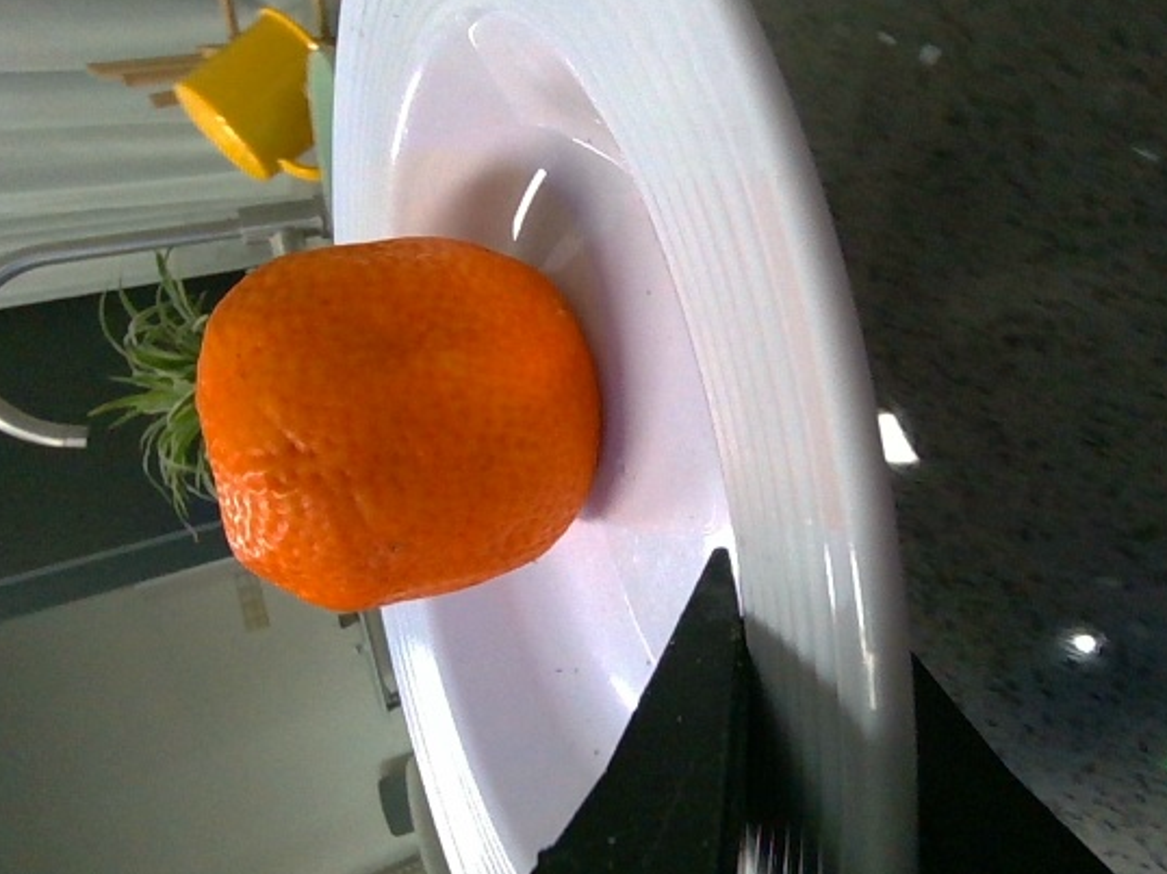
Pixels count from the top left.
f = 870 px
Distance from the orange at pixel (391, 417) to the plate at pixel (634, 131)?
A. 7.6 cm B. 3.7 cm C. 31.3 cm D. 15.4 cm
A
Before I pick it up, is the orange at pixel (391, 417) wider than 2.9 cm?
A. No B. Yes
B
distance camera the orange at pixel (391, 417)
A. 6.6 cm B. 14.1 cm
B
